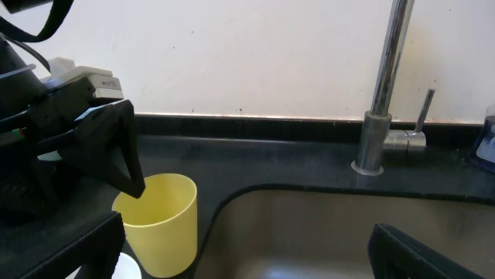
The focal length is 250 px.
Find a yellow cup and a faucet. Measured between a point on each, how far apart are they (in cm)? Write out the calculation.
Yellow cup: pixel (158, 214), depth ≈ 28.2 cm
Faucet: pixel (379, 139), depth ≈ 38.2 cm
Difference in the image plane ≈ 31.1 cm
Depth difference = 38.2 − 28.2 = 10.0 cm
Distance = √(difference in the image plane² + depth difference²) = √(31.1² + 10.0²) = 32.7 cm
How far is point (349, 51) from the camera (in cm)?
44.5
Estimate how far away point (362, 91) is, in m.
0.471
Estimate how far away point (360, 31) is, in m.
0.429
